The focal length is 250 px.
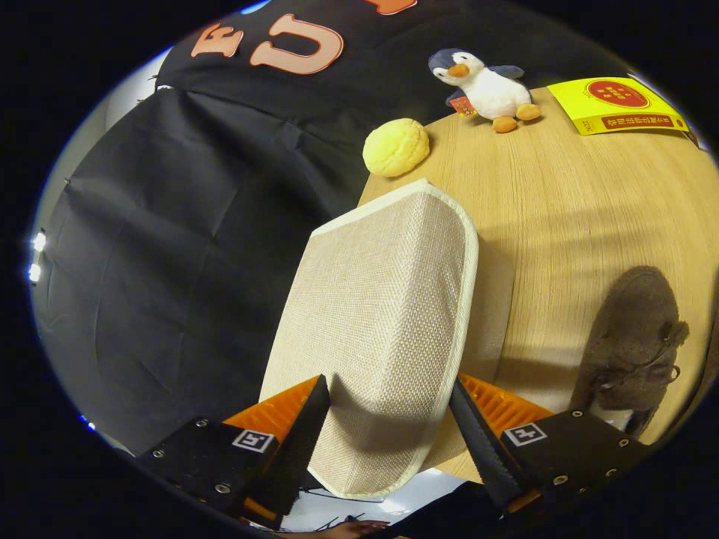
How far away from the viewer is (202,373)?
648 millimetres

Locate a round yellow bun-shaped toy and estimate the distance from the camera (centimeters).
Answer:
[395,147], 44.4 centimeters

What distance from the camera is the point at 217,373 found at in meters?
0.682

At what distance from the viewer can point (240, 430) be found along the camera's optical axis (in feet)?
0.226

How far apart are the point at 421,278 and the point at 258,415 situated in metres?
0.119

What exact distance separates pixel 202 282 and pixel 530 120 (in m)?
0.971

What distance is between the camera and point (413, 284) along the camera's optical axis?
129 mm

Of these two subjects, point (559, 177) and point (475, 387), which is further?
point (559, 177)

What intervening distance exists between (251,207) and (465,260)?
812 mm

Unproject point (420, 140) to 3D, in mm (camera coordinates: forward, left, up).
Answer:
(439, -119, 313)

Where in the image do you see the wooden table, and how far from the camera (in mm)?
(571, 203), 205 mm

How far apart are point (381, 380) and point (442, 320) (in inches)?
1.97

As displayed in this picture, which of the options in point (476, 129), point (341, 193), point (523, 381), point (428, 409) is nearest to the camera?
point (428, 409)

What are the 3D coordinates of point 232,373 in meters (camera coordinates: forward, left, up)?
(0.713, 0.461, -0.412)

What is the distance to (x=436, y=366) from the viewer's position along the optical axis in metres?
0.118

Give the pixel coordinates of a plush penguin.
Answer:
[488,88]

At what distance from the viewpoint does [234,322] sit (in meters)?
0.739

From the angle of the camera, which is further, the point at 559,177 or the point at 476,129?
the point at 476,129

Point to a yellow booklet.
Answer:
(614, 105)

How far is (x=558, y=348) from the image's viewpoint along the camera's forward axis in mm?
171

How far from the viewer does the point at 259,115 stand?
0.702 m
